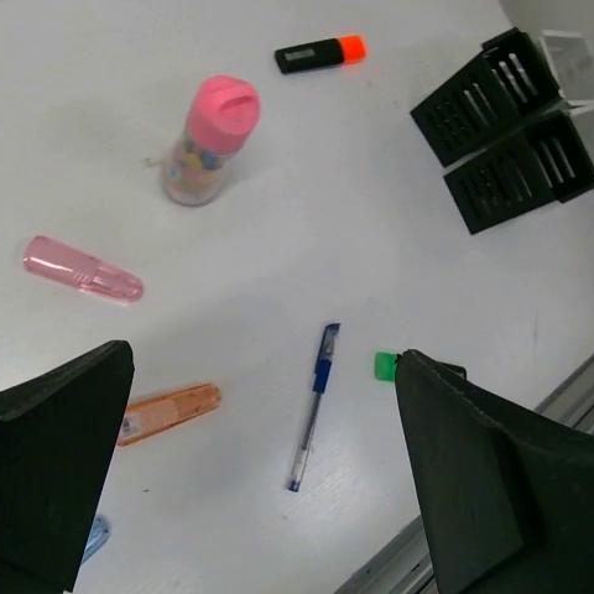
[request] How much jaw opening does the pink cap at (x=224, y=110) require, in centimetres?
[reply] 3.9 cm
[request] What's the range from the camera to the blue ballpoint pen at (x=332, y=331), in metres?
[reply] 0.439 m
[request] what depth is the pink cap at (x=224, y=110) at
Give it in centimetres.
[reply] 29.8 cm
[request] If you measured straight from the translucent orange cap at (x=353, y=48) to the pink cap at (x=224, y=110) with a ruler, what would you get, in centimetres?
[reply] 27.7 cm
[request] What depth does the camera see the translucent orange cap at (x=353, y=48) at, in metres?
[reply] 0.505 m
